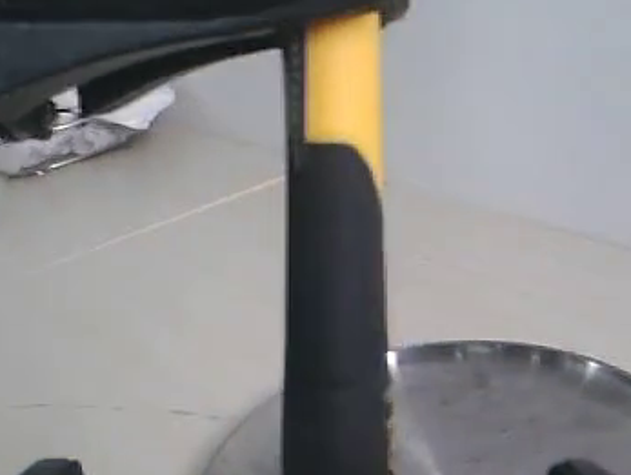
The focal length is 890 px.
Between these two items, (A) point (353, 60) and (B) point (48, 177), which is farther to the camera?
(B) point (48, 177)

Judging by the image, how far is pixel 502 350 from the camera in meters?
0.554

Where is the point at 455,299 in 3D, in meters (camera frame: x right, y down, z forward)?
(0.104, 0.046, 0.665)

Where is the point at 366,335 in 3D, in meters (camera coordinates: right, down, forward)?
(0.007, 0.014, 0.127)

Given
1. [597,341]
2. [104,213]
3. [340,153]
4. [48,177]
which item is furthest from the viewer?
[48,177]

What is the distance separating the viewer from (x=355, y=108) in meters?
0.138

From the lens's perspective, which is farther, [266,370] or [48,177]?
[48,177]

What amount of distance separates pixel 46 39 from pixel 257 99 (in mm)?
976

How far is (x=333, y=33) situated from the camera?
0.141m

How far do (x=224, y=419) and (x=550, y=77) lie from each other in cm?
36.2

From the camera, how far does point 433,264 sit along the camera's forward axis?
2.374 feet

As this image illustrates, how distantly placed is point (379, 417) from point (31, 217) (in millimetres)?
951

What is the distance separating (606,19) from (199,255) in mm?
402

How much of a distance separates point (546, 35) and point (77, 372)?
17.00 inches

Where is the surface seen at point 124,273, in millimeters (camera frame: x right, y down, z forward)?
(-175, 33, 818)

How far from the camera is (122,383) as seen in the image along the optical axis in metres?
0.630

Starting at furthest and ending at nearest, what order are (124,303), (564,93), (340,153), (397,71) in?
1. (397,71)
2. (124,303)
3. (564,93)
4. (340,153)

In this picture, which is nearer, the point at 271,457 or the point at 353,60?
the point at 353,60

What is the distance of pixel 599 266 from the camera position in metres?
0.674

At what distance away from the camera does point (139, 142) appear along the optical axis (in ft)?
4.078

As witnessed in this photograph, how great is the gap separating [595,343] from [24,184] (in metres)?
0.804

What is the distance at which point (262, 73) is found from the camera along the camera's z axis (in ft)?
3.555

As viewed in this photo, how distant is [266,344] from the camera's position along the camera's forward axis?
25.53 inches
